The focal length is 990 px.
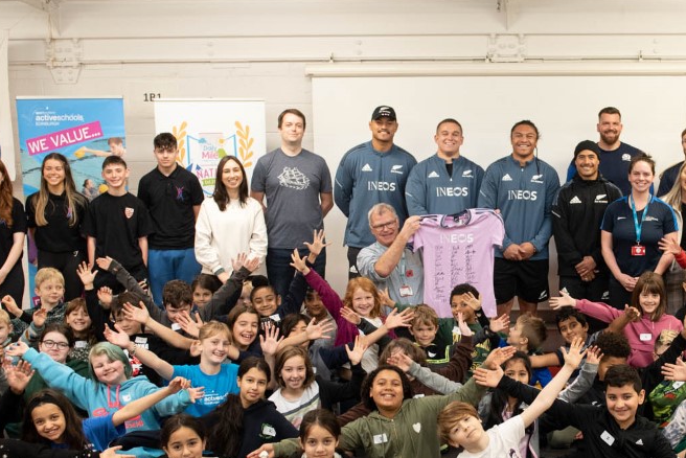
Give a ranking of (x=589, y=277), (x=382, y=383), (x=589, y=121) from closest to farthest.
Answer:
1. (x=382, y=383)
2. (x=589, y=277)
3. (x=589, y=121)

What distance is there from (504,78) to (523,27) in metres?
0.58

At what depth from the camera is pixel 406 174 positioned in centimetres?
838

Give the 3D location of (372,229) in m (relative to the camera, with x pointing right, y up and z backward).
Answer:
(0.24, 0.00, -7.65)

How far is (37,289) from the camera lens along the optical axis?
7.39 meters

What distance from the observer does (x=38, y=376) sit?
608 centimetres

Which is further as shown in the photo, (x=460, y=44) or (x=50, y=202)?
(x=460, y=44)

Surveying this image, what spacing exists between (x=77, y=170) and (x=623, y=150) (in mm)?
5305

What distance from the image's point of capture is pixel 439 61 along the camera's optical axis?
33.1 ft

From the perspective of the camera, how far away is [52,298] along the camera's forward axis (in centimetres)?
718

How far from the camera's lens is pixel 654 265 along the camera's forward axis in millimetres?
7227

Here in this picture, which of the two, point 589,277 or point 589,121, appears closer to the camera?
point 589,277

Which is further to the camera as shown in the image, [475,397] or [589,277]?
[589,277]

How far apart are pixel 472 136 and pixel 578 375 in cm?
460

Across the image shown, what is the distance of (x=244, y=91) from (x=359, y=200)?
8.38 ft

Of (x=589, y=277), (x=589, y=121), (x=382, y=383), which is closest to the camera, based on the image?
(x=382, y=383)

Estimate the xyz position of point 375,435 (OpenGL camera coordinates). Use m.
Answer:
(0.18, -1.09, -5.22)

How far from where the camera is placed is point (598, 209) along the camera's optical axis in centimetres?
766

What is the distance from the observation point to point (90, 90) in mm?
10584

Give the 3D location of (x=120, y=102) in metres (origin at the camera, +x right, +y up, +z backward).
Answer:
(-2.15, 1.23, -10.04)

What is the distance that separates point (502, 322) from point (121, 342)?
7.95 ft

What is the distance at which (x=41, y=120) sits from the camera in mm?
10158

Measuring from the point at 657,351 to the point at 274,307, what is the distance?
254cm
